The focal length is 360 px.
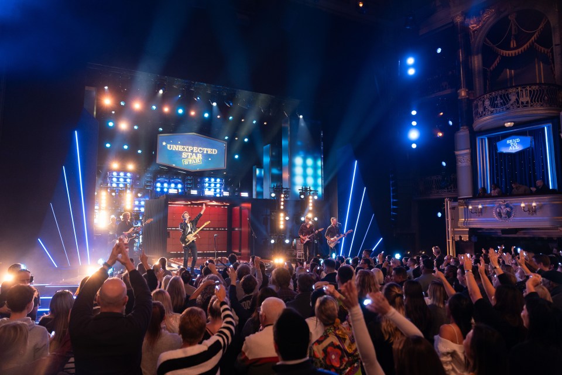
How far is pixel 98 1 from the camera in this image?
888 centimetres

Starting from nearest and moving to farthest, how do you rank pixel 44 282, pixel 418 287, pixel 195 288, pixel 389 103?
pixel 418 287 → pixel 195 288 → pixel 44 282 → pixel 389 103

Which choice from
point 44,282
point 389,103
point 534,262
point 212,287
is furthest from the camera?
point 389,103

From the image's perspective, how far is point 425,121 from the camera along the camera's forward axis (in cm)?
1630

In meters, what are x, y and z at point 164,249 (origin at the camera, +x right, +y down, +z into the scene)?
(-4.92, 2.64, 15.30)

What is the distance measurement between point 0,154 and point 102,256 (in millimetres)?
8067

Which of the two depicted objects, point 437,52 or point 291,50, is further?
point 437,52

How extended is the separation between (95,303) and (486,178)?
14616 mm

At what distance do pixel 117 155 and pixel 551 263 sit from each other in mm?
19625

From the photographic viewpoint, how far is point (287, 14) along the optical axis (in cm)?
1197

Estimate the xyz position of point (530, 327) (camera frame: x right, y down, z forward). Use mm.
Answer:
(1585, 888, 2301)

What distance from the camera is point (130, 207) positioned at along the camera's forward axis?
19703mm

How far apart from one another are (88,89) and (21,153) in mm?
7730

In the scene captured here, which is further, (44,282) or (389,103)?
(389,103)

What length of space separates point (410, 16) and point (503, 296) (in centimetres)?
1355

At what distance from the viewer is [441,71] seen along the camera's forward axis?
51.3ft

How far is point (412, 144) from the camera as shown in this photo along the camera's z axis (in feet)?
54.4

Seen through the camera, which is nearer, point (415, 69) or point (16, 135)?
point (16, 135)

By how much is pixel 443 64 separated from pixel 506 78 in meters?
2.49

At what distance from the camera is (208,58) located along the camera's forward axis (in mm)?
11766

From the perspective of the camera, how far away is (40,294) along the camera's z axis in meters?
6.77

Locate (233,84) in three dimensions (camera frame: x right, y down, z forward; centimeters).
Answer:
(-164, -358, 1260)

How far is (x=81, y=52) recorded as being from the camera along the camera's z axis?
7.70 m
